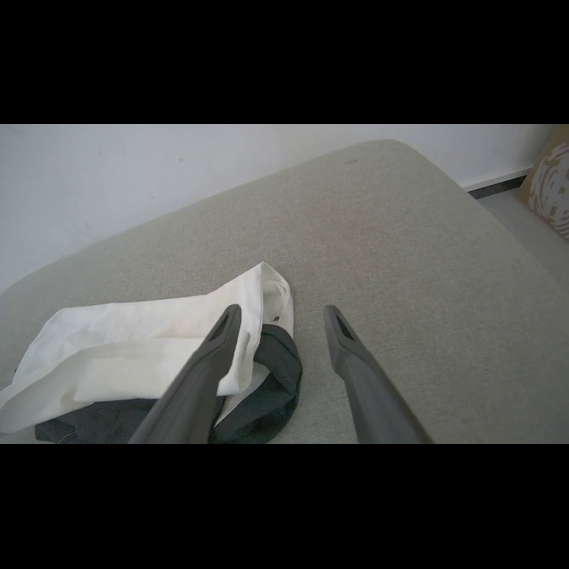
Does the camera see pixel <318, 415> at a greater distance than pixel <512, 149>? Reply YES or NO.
NO

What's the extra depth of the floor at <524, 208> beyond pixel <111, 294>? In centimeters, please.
by 28.2 cm

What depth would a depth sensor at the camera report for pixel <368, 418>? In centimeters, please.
Approximately 6.3 cm.

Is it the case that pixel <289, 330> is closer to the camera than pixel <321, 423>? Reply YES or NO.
NO

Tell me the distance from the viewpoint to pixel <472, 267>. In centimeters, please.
I'd say 20.2 cm.

